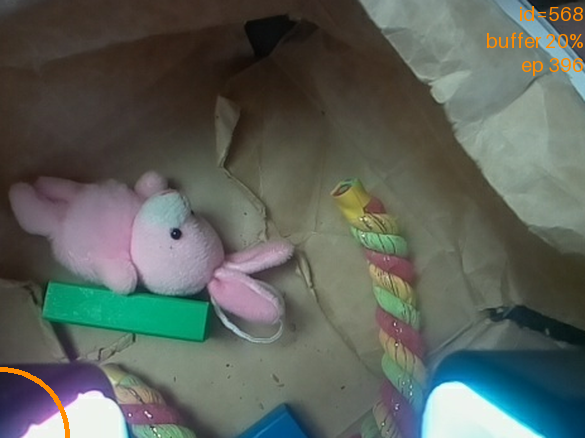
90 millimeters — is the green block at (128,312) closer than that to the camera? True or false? false
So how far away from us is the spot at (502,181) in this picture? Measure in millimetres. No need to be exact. 93 millimeters
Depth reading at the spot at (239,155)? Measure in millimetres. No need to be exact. 212 millimeters
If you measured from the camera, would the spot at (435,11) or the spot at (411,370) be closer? the spot at (435,11)
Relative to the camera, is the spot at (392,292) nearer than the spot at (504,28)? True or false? false
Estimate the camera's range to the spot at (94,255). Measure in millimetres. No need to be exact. 167 millimeters
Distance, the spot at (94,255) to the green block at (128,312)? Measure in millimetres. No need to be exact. 28 millimeters
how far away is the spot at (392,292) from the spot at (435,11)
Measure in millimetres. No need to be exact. 128 millimeters
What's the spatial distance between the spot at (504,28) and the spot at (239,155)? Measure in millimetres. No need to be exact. 143 millimeters
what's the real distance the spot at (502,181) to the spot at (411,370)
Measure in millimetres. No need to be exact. 112 millimeters
